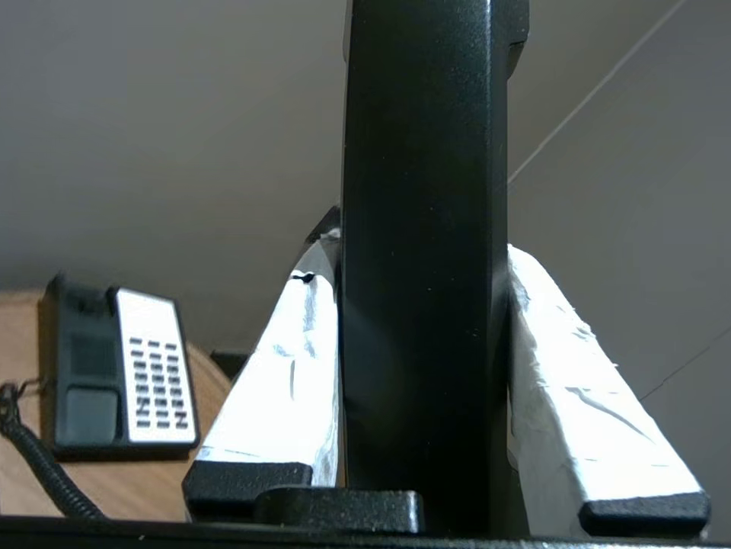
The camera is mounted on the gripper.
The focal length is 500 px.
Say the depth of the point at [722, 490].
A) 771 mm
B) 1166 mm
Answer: A) 771 mm
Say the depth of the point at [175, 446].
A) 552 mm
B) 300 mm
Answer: A) 552 mm
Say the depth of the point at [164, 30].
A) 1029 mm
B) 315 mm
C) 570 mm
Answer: C) 570 mm
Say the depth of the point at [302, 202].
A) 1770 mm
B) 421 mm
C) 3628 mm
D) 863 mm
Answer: D) 863 mm
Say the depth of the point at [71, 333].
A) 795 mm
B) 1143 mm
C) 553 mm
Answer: C) 553 mm
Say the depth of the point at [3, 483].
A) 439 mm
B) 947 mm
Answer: A) 439 mm
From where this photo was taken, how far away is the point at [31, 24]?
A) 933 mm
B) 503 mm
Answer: B) 503 mm
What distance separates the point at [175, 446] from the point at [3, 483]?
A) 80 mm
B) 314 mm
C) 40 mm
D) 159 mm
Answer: D) 159 mm
